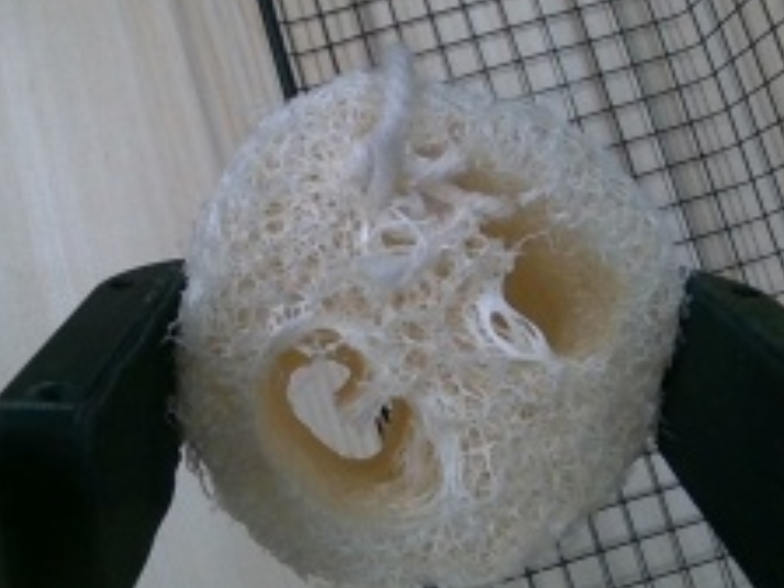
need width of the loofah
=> Around 51 millimetres across.
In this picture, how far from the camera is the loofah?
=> Somewhere near 73 millimetres.
